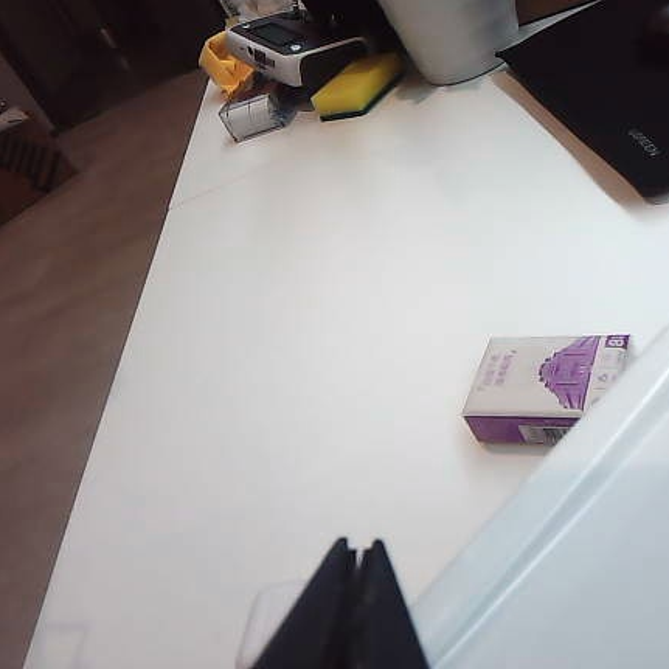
What forward distance along the gripper's pointing direction separates the fingertips from the purple-and-white box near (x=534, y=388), in cm? Leave out the unit.
20.2
How much left-right adjustment before the fingers are lined up with the purple-and-white box, in cm? Leave out the unit. Count right as positive.
5.6
